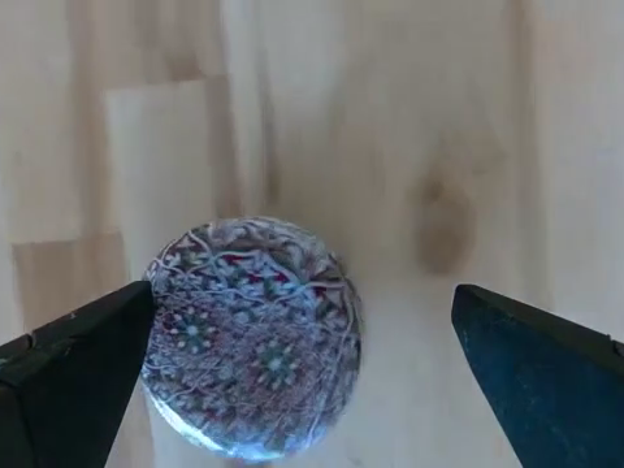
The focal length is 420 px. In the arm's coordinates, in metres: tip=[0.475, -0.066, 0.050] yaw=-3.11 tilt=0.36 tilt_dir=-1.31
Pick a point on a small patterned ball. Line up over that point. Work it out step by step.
Small patterned ball: at (254, 339)
Where the gripper would land: (306, 311)
Offset right in the image ≈ -0.012 m
Offset up in the image ≈ -0.006 m
Image right, in the arm's axes = (cos(yaw), sin(yaw)) = (cos(-3.11), sin(-3.11)) = (-1.000, -0.032)
Image up, in the arm's axes = (-sin(yaw), cos(yaw)) = (0.032, -1.000)
Move = offset right · image right + offset up · image up = -0.012 · (-1.000, -0.032) + (-0.006) · (0.032, -1.000) = (0.012, 0.006) m
New position = tip + move = (0.475, -0.066) + (0.012, 0.006) = (0.487, -0.060) m
Distance to move = √(0.012² + 0.006²) = 0.013 m
Already lined up (within 0.02 m)? 0.013 < 0.02, so yes
